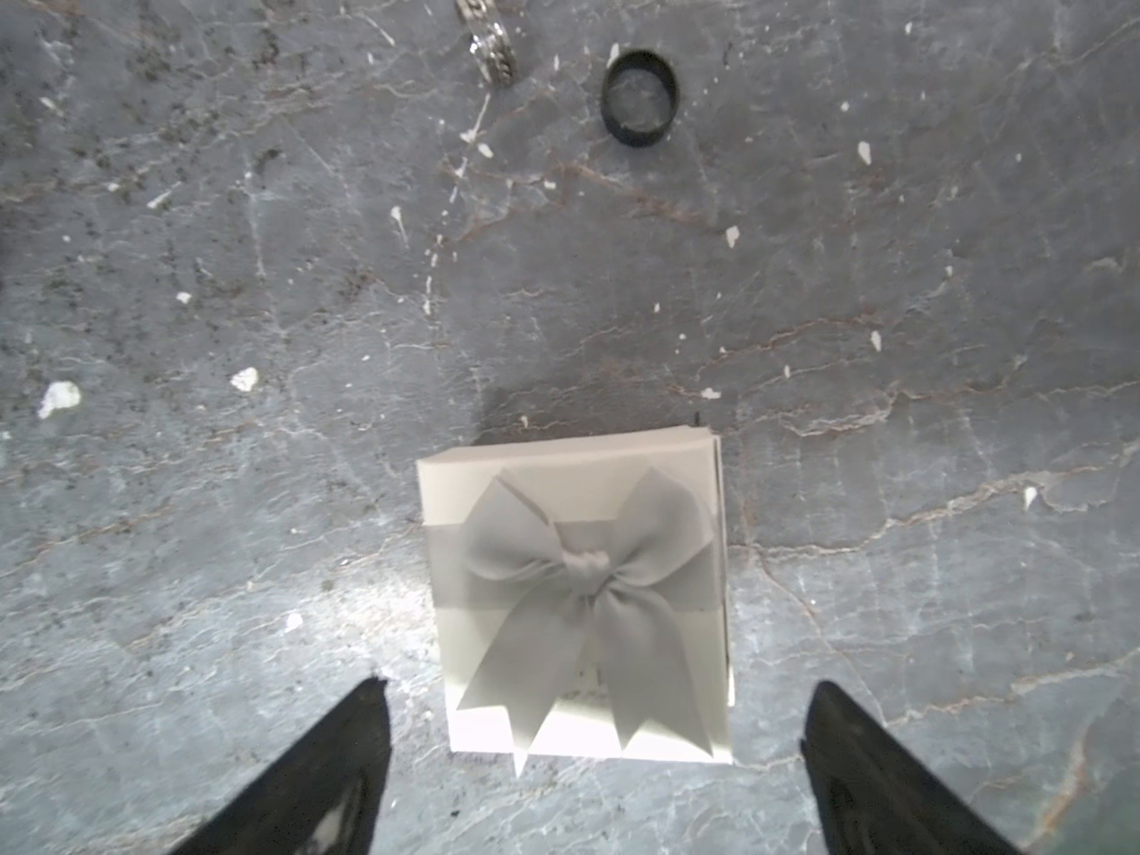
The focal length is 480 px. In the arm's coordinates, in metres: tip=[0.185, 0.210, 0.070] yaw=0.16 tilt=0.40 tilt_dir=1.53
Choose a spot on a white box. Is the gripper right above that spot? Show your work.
White box: at (576, 591)
Where the gripper would land: (605, 664)
Gap right in the picture ≈ -0.007 m
Gap up in the picture ≈ 0.015 m
Picture right, in the arm's axes = (cos(yaw), sin(yaw)) = (cos(0.16), sin(0.16)) = (0.987, 0.159)
Picture up, in the arm's axes = (-sin(yaw), cos(yaw)) = (-0.159, 0.987)
Move = gap right · picture right + gap up · picture up = -0.007 · (0.987, 0.159) + 0.015 · (-0.159, 0.987) = (-0.009, 0.014) m
Goal = tip + move = (0.185, 0.210) + (-0.009, 0.014) = (0.176, 0.224) m
Distance to move = √((-0.009)² + 0.014²) = 0.017 m
Lined up (within 0.02 m)? 0.017 < 0.02, so yes
